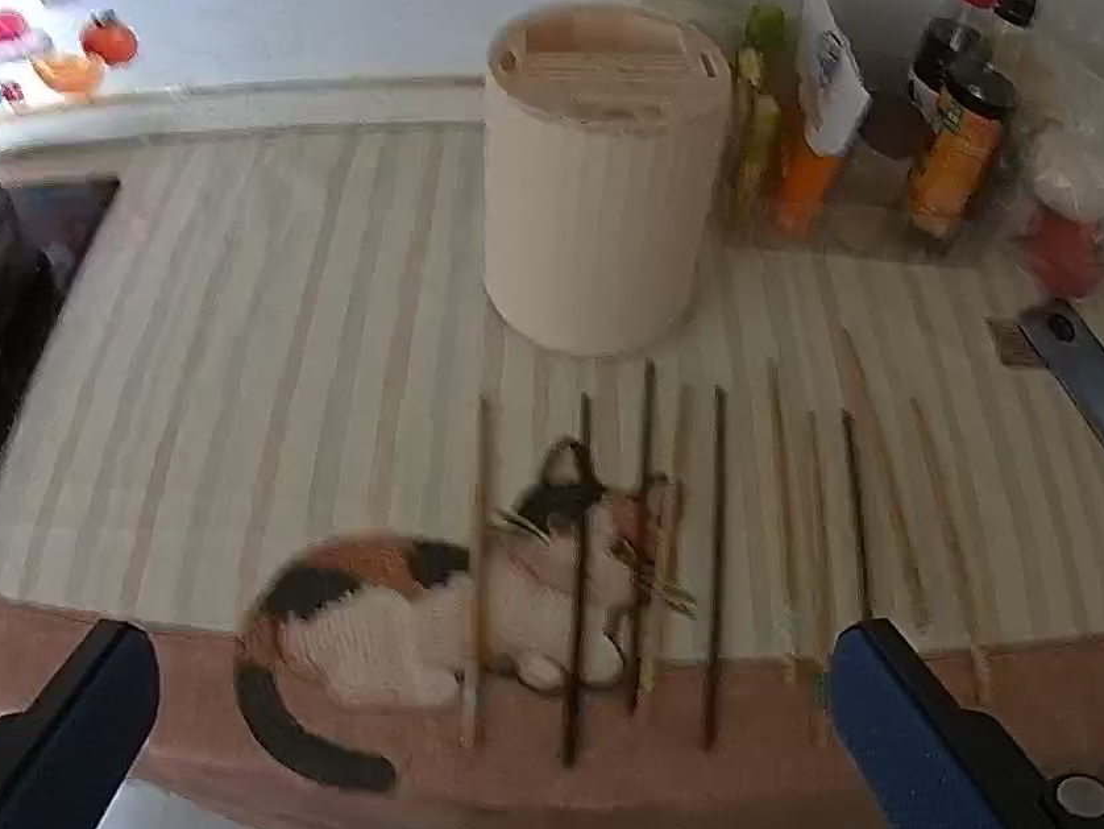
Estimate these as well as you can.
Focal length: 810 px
Seen from the camera, the offset of the dark chopstick near column 709, row 726 from the wooden chopstick near column 482, row 483 is 5.1 inches to the right, 5.2 inches down and 3.5 inches back.
In image terms, the vertical direction the large white container near column 606, row 102 must move to reach the wooden chopstick near column 482, row 483 is down.
